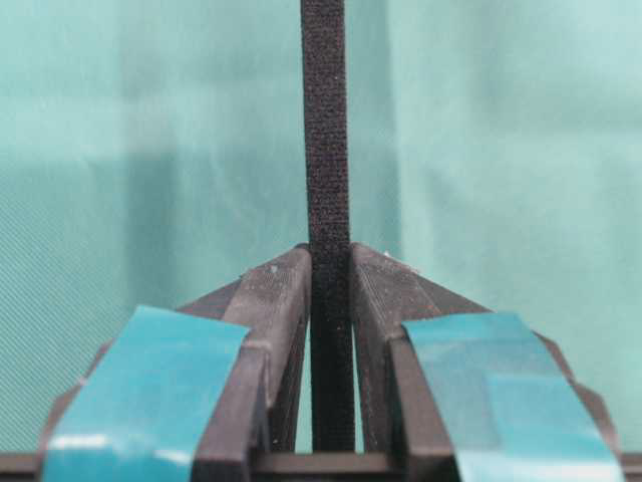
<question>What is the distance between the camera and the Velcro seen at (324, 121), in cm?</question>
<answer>14.1 centimeters</answer>
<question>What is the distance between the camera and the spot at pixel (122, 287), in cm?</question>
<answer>20.6 centimeters</answer>
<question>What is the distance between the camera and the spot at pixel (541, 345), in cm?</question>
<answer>7.8 centimeters</answer>
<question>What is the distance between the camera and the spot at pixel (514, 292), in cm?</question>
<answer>20.8 centimeters</answer>
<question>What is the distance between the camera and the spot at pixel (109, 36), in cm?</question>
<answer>21.0 centimeters</answer>
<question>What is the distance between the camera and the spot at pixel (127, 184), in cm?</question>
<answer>20.8 centimeters</answer>
